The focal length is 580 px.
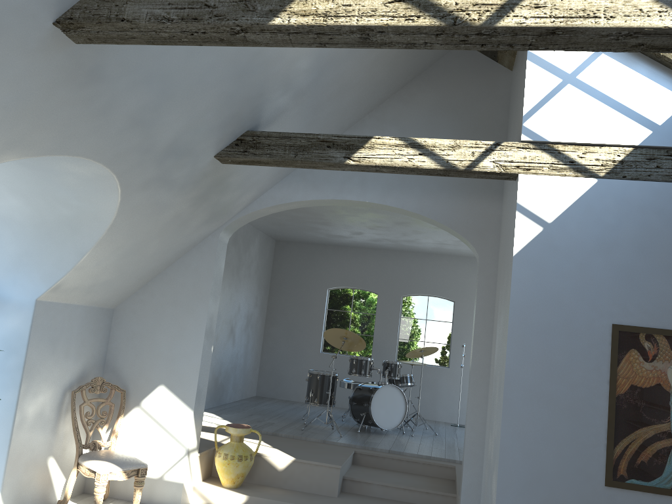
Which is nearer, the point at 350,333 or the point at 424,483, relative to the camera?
the point at 424,483

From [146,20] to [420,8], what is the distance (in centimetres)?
124

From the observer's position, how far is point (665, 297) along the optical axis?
3878 mm

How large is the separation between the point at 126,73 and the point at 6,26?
0.76m

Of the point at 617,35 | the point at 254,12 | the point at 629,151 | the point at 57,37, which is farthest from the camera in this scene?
the point at 629,151

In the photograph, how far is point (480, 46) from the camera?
2.50 m

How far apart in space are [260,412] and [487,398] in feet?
14.9

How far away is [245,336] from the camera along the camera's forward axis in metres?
9.99

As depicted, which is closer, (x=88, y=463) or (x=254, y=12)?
(x=254, y=12)

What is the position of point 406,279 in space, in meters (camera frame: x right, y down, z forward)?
(1.29, 0.51, 10.64)

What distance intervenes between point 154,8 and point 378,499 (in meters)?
5.21

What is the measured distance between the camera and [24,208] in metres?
4.64

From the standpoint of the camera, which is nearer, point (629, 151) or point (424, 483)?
point (629, 151)

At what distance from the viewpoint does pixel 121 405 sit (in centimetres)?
570

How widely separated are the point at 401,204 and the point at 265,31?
10.5 feet

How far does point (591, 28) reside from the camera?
2.27m

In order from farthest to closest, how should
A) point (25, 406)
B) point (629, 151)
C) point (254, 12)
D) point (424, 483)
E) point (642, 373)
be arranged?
point (424, 483), point (25, 406), point (629, 151), point (642, 373), point (254, 12)

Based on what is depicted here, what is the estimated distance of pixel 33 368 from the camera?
487 cm

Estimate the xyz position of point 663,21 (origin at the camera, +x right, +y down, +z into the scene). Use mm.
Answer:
(1250, -880, 2220)

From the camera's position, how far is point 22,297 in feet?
15.9

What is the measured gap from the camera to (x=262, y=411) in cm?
898

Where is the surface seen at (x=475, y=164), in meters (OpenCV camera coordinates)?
(1.02, -0.64, 4.26)

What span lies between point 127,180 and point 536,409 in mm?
3267
